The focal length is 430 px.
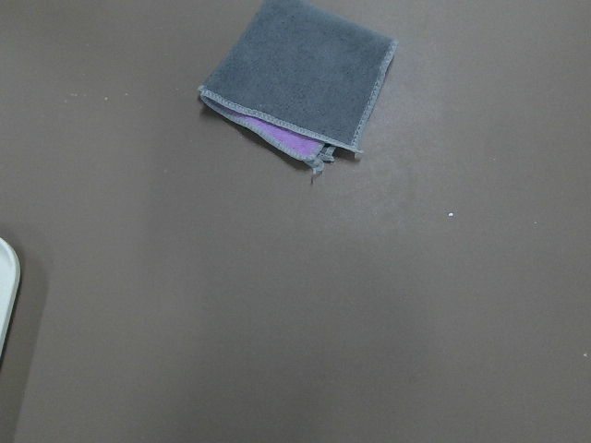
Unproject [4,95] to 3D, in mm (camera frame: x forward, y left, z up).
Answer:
(358, 246, 105)

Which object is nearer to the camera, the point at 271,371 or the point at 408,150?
the point at 271,371

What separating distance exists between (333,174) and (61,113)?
23.0 centimetres

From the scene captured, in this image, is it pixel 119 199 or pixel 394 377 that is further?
pixel 119 199

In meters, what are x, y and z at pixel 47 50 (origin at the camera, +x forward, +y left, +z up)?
(0.369, 0.216, 0.148)

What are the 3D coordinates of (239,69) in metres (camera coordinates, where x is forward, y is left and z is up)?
(0.345, 0.046, 0.121)

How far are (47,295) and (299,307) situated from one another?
18.4cm

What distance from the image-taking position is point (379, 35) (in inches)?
13.73

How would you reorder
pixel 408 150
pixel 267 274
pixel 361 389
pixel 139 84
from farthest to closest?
pixel 139 84 > pixel 408 150 > pixel 267 274 > pixel 361 389

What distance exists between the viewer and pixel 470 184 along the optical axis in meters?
0.33

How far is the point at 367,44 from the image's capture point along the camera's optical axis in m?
0.35

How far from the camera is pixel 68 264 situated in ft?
1.04

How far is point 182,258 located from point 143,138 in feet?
0.35

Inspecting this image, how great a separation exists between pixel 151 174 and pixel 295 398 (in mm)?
198

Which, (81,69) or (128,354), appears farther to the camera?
(81,69)

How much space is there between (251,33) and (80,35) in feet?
0.50

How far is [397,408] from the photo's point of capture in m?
0.28

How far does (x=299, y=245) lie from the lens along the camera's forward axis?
0.32m

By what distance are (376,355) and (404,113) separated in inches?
7.42

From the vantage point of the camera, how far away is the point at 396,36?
0.36 m

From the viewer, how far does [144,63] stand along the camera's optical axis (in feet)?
1.19

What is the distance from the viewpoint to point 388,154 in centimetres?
33.4

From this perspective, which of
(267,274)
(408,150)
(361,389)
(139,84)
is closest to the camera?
(361,389)
